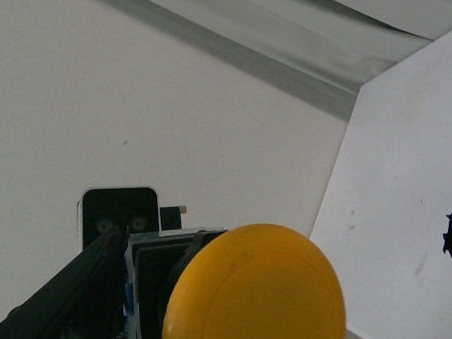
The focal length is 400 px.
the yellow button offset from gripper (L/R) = left 0.005 metres
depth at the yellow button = 0.070 metres
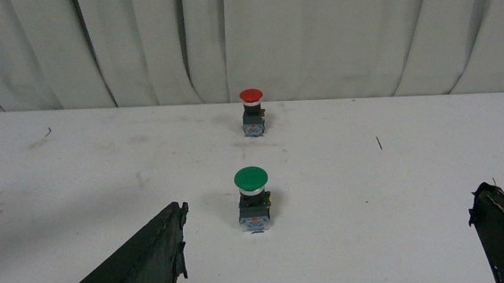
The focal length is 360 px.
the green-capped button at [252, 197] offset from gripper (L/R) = left 0.047 metres
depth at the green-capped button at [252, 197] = 0.397 metres
